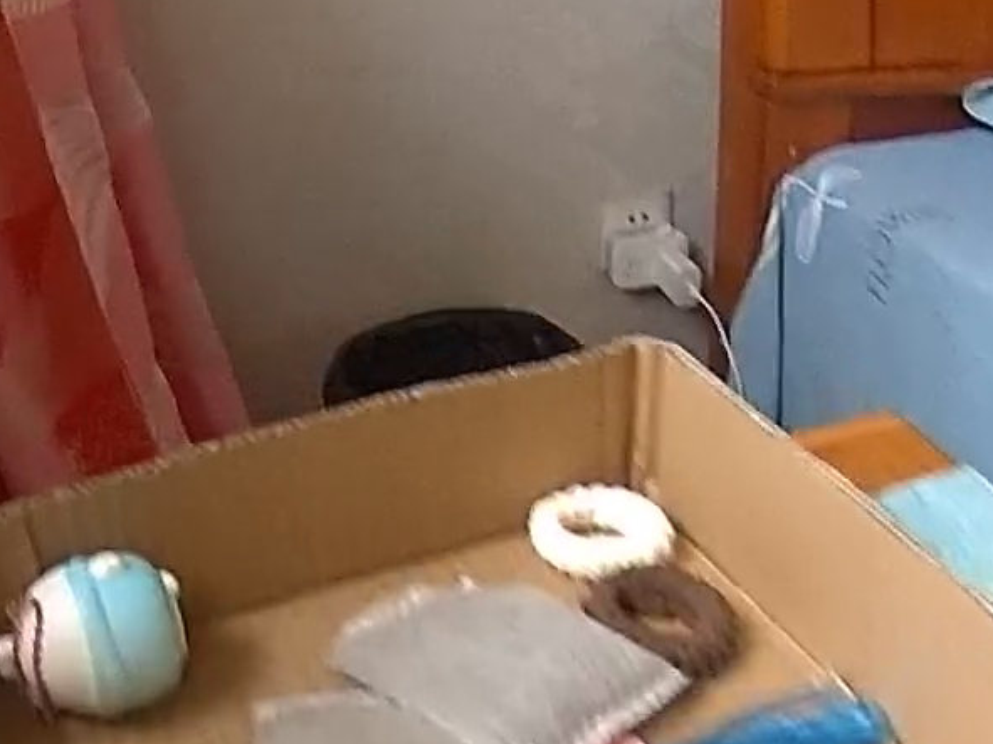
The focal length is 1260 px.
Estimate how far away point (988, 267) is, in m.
0.861
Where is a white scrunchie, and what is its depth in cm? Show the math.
Position in the image: (600, 528)
Opposite edges: (533, 547), (663, 510)
Apparent size = √((663 − 533)² + (547 − 510)²) = 135 px
Physical size ≈ 4.5 cm
Depth = focal length × physical size ÷ apparent size = 1260 × 4.5 ÷ 135 = 42.0 cm
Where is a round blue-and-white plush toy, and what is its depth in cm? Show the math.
Position in the image: (101, 633)
Opposite edges: (2, 635), (187, 635)
Apparent size = 187 − 2 = 185 px
Physical size ≈ 5.2 cm
Depth = focal length × physical size ÷ apparent size = 1260 × 5.2 ÷ 185 = 35.4 cm
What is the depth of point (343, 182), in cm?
117.9
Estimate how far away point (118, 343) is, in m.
0.794
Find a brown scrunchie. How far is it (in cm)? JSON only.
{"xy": [664, 617], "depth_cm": 36.5}
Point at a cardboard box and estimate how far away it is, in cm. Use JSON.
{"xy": [698, 424], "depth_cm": 38.6}
